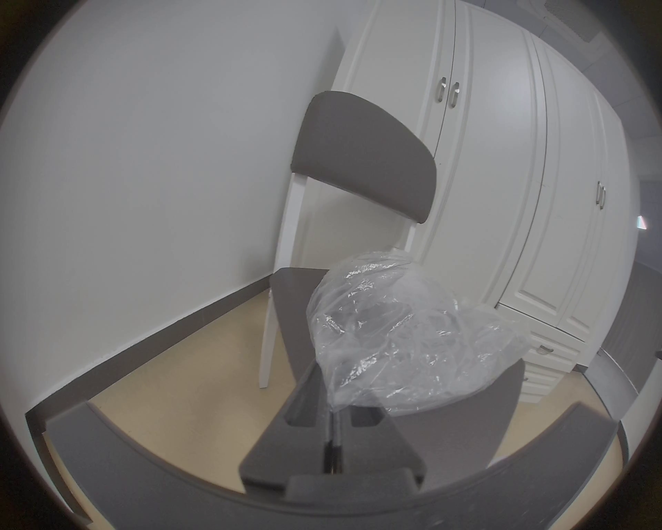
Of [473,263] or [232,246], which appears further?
[232,246]

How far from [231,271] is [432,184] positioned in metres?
0.794

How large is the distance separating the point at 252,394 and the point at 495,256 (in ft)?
2.894

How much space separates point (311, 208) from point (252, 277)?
19.07 inches

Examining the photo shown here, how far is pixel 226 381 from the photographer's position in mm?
450

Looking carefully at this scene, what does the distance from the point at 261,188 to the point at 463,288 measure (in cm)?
86.2

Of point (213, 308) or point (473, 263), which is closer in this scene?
point (473, 263)

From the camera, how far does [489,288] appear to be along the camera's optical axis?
47.8 centimetres

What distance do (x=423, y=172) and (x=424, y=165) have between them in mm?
19

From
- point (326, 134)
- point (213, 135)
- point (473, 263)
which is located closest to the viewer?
point (326, 134)

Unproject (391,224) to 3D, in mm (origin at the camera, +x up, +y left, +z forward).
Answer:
(129, -190, 539)

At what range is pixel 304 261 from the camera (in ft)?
2.205

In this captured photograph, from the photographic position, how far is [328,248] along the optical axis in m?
0.629

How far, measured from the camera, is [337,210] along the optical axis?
0.588 metres

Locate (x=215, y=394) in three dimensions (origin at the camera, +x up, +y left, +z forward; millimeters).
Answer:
(-381, 339, 397)

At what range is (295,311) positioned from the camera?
21.5 cm

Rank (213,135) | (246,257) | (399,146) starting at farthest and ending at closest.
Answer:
(246,257)
(213,135)
(399,146)

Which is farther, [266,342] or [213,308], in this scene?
[213,308]

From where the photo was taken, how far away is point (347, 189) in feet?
1.098

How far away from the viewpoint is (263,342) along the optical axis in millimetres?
415

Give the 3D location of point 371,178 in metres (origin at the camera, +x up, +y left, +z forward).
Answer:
(0.174, -0.082, 0.333)

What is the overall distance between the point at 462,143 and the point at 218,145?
2.457 feet

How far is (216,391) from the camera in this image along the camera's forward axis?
408mm
